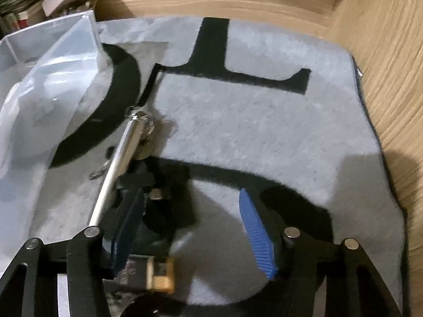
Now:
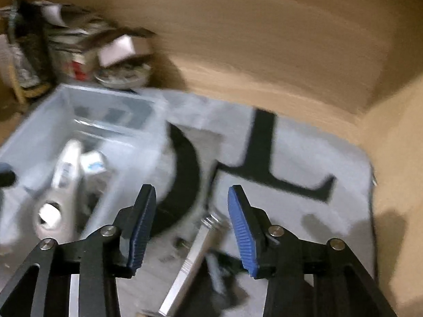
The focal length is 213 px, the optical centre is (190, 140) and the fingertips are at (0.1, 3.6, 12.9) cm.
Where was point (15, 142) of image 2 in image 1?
out of view
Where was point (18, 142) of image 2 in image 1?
out of view
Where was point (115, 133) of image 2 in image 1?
[55, 65]
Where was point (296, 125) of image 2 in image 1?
[254, 25]
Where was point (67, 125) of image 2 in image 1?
[13, 73]
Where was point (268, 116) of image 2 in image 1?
[221, 22]
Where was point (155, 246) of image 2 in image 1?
[86, 160]
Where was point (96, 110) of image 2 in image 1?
[36, 49]
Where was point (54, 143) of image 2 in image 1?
[0, 91]
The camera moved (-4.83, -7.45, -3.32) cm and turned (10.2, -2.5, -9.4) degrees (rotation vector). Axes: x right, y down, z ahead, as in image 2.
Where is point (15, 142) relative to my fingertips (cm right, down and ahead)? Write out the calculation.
In image 1: out of view, so can't triangulate
Estimated depth ≈ 18.6 cm
Right of the camera ≈ -20.6 cm
Down from the camera ≈ 0.2 cm
From the fingertips = (right, down, depth) - fingertips = (-20.6, 0.2, 18.6) - (0.1, 3.6, 12.9) = (-20.7, -3.4, 5.7) cm
Is that point where the fingertips would close? no
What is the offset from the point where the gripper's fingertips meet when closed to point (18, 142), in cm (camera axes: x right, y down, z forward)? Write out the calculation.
In image 1: out of view, so can't triangulate
Estimated depth ≈ 19.1 cm
Right of the camera ≈ -20.6 cm
Down from the camera ≈ 0.3 cm
From the fingertips = (right, down, depth) - fingertips = (-20.6, 0.3, 19.1) - (0.1, 3.6, 12.9) = (-20.7, -3.3, 6.2) cm
Is that point where the fingertips would close? no
